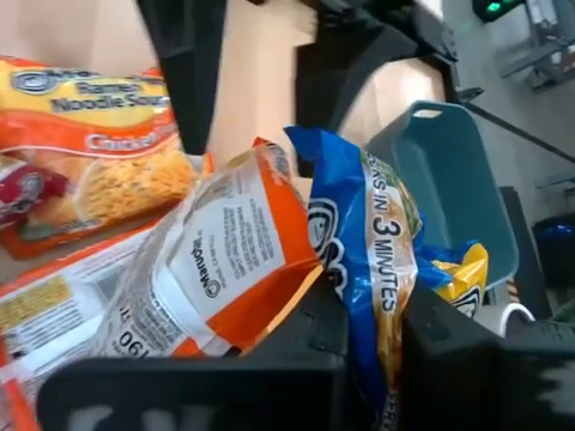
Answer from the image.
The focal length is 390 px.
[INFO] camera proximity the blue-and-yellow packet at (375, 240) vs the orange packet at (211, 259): blue-and-yellow packet
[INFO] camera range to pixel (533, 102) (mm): 3015
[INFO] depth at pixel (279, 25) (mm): 408
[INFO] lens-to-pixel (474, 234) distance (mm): 470
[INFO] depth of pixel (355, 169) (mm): 94
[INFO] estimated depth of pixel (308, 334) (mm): 64
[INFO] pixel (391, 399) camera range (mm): 71
